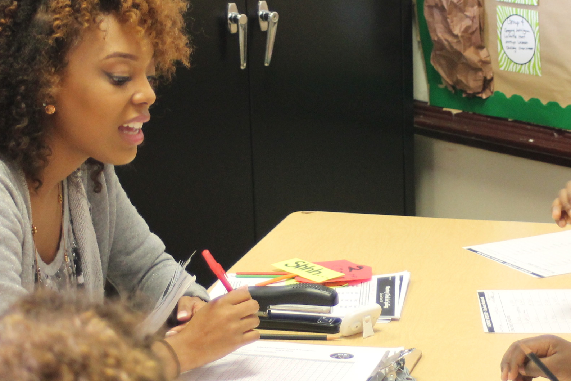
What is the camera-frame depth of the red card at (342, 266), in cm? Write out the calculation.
Opposite edges: (319, 282), (371, 279)
Real size parallel to the image plane: about 9.3 cm
Size in pixels = sqrt((371 - 319)^2 + (282 - 279)^2) = 52 px
Focal length: about 940 px
Distance = focal length * real size / size in pixels = 940 * 9.3 / 52 = 168.1 cm
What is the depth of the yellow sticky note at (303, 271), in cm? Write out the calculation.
Opposite edges: (271, 265), (344, 274)
Real size parallel to the image plane: about 13.4 cm
Size in pixels = sqrt((344 - 271)^2 + (274 - 265)^2) = 74 px
Distance = focal length * real size / size in pixels = 940 * 13.4 / 74 = 170.2 cm
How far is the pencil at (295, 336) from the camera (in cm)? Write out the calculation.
Opposite edges: (259, 336), (340, 336)
Real size parallel to the image plane: about 12.3 cm
Size in pixels = 340 - 259 = 81 px
Distance = focal length * real size / size in pixels = 940 * 12.3 / 81 = 142.7 cm
